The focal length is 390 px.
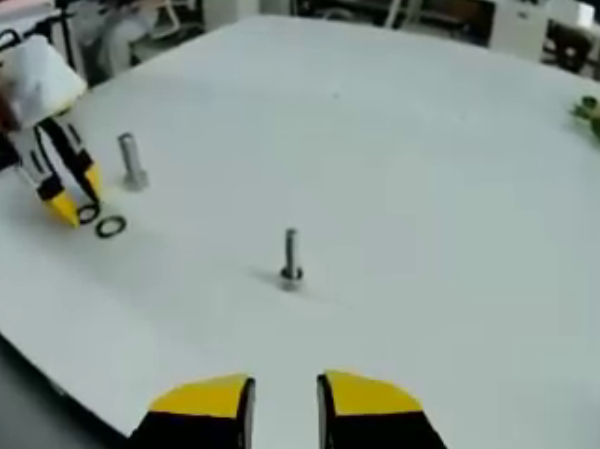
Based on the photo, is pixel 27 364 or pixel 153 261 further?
pixel 153 261

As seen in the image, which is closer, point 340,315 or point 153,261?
point 340,315

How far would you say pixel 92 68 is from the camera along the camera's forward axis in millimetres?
2132

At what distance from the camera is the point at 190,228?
1.298ft

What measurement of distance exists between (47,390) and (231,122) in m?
0.45

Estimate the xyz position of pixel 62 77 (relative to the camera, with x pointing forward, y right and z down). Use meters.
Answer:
(0.283, -0.208, -0.128)

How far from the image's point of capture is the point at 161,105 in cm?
63.0

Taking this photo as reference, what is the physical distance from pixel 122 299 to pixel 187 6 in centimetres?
396.6

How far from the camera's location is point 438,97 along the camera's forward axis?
670 mm

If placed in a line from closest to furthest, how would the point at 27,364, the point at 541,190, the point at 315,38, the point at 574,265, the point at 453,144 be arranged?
the point at 27,364 → the point at 574,265 → the point at 541,190 → the point at 453,144 → the point at 315,38

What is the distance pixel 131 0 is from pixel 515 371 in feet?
8.31

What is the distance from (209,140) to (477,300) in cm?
40.0

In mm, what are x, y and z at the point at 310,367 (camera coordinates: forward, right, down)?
(281, 9, 107)

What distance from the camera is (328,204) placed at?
0.43 m

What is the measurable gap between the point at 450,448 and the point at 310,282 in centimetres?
18.4

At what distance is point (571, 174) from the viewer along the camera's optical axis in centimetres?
49.2

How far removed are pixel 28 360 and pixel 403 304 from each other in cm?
32.5

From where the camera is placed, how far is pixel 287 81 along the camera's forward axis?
2.329 ft

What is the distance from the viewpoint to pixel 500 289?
1.101 feet

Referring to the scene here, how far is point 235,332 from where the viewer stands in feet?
0.99

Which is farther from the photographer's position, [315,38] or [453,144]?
[315,38]

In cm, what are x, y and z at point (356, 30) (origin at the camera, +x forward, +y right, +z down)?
(104.3, 17.3, -56.0)

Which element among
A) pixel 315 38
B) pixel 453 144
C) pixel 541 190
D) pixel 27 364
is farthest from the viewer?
pixel 315 38
